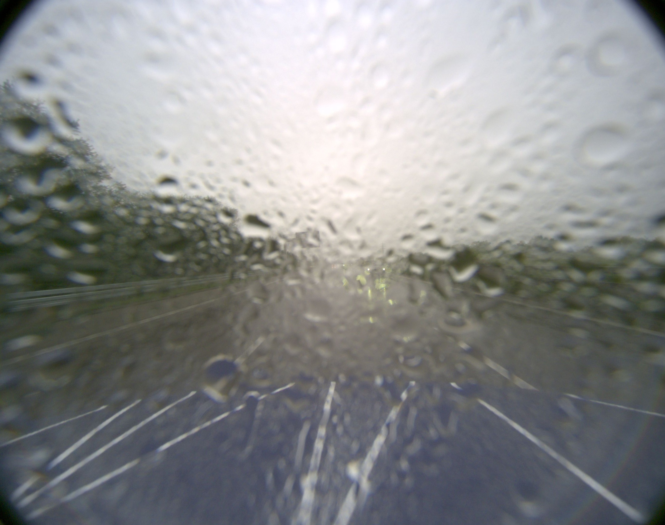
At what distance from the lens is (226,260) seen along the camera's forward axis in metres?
42.7

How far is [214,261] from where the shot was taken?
138ft

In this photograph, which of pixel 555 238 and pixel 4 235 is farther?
pixel 555 238

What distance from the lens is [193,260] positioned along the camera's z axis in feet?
101

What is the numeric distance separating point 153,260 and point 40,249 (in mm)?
18887

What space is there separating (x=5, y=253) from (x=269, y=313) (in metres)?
13.0

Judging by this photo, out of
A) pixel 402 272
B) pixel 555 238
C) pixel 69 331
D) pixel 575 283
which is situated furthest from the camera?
pixel 555 238

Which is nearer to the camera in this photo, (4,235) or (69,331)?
(69,331)

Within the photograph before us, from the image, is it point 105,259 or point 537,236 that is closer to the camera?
point 105,259

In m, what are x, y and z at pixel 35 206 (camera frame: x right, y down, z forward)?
(-16.64, -3.25, 13.02)

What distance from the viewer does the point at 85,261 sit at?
13.0 metres

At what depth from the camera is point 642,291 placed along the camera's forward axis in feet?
18.7

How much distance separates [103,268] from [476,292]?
20.7 metres

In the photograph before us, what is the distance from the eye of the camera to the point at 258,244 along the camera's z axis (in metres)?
66.5

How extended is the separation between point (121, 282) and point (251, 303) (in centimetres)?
1189

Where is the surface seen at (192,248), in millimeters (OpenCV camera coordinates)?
(-18738, -2199, 31032)

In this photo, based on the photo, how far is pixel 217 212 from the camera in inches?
1515

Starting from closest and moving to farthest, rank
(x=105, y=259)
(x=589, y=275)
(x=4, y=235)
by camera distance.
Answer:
(x=589, y=275), (x=4, y=235), (x=105, y=259)

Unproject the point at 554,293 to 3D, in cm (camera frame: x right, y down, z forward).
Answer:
(724, 92, 765)

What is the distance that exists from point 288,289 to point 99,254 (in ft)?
36.2

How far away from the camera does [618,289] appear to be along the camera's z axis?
6.05m

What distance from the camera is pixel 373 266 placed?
83.2 feet

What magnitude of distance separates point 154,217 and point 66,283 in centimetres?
1989
